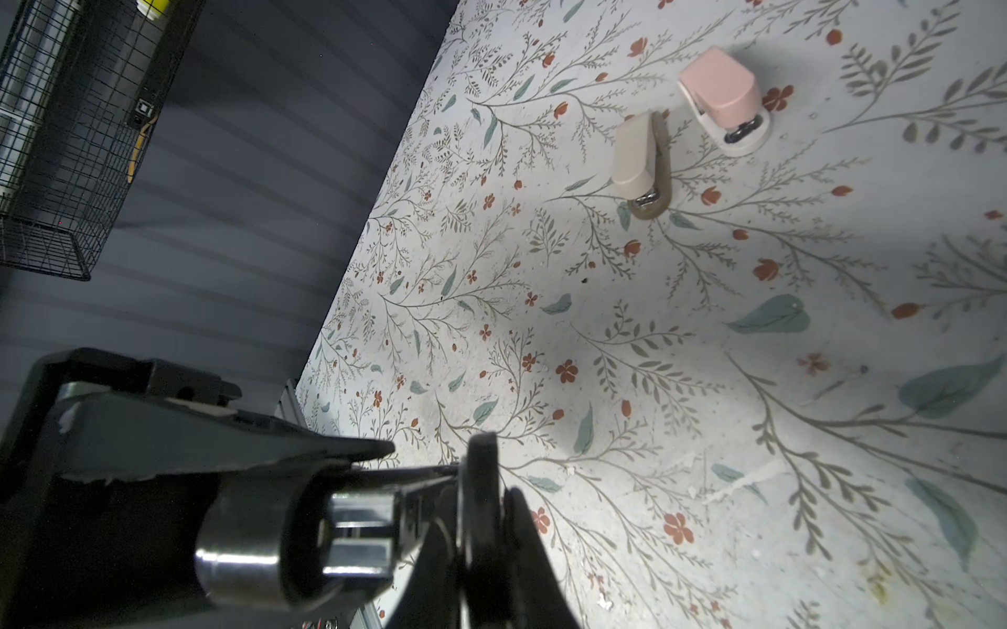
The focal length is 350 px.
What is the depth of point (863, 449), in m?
0.149
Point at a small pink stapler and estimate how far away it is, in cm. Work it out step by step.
Position in the image: (718, 86)
Edges: (697, 58), (760, 146)
Size in pixels = sqrt((760 - 697)^2 + (146 - 58)^2) = 108 px
Real size: about 6.2 cm
Depth = focal length * real size / size in pixels = 350 * 6.2 / 108 = 20.1 cm
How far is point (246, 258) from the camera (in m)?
0.549
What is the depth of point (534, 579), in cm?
6.3
